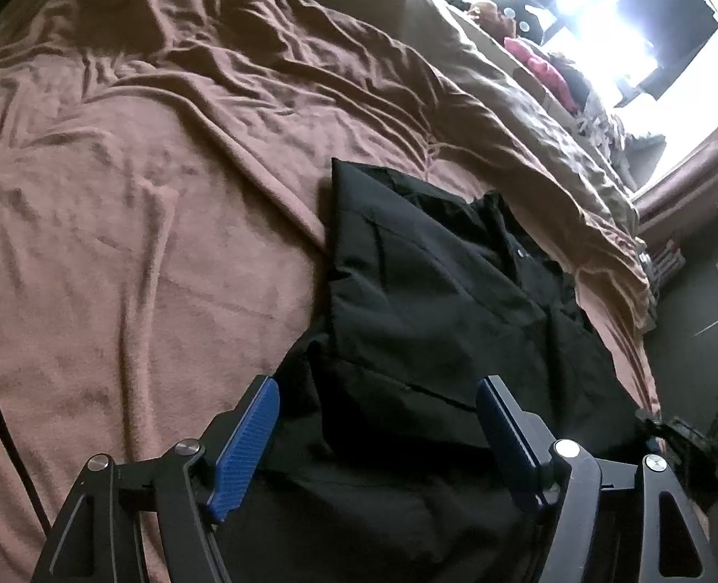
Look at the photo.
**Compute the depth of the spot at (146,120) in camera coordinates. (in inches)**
9.1 in

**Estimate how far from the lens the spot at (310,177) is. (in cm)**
30.8 cm

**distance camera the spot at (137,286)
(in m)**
0.172 m

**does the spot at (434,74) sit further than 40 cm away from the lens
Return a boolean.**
true

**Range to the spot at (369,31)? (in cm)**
48.2 cm

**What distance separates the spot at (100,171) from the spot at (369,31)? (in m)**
0.532 m

